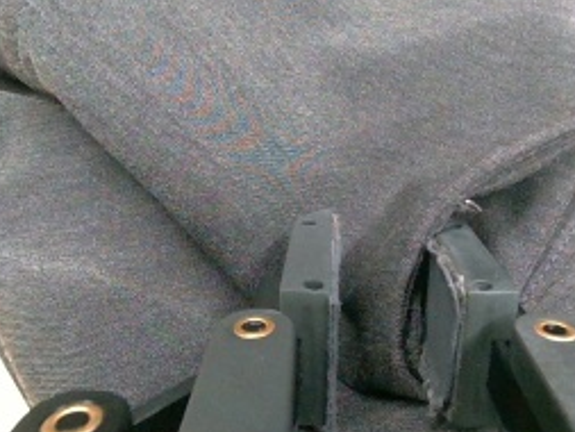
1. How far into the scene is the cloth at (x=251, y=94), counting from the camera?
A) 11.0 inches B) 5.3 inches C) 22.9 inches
B) 5.3 inches
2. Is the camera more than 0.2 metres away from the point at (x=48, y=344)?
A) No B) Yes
A) No
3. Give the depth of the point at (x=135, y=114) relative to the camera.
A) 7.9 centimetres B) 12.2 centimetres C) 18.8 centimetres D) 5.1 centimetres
B) 12.2 centimetres
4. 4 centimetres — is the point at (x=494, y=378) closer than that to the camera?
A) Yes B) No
B) No
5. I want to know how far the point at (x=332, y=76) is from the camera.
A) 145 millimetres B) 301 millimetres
A) 145 millimetres
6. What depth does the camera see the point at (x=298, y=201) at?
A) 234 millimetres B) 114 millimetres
B) 114 millimetres
